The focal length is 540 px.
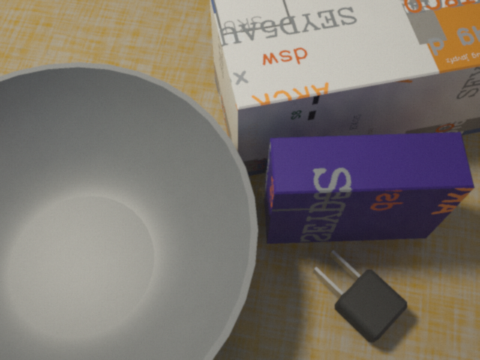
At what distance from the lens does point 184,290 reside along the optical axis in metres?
0.264

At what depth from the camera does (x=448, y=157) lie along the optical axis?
0.234m

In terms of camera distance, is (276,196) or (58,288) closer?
(276,196)

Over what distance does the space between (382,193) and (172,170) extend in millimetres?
111

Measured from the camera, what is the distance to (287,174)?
9.06 inches

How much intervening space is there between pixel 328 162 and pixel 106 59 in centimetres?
17.5

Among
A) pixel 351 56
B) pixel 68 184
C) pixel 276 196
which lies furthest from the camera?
pixel 68 184

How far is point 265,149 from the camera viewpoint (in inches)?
10.96

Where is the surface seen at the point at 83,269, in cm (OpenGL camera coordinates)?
(-8.0, -4.6, -27.6)

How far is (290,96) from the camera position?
241 millimetres

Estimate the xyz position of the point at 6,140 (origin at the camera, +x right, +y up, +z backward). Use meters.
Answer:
(-0.122, 0.021, -0.282)

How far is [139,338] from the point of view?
25.8 centimetres

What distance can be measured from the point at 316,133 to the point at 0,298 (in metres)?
0.179

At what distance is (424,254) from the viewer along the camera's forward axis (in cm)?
28.5

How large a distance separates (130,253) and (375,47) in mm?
159

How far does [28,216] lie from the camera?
0.288m

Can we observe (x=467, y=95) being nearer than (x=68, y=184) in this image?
Yes
